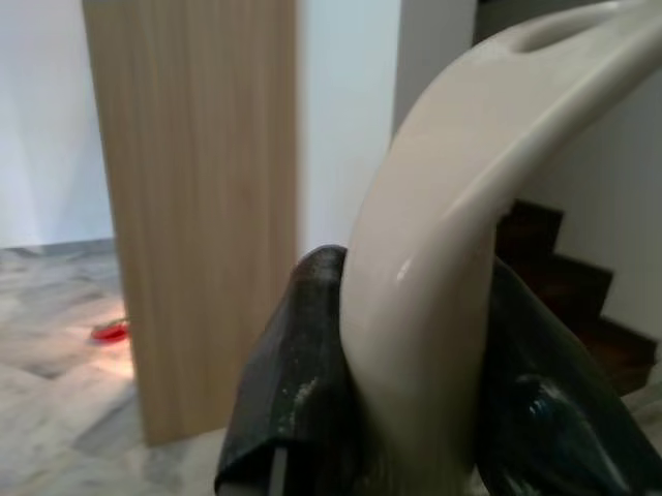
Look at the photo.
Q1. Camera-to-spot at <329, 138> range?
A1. roughly 88.9 cm

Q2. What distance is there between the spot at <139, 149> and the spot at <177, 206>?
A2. roughly 14.9 cm

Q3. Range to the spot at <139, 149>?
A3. roughly 93.1 cm

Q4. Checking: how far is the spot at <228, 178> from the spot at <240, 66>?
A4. roughly 26.0 cm

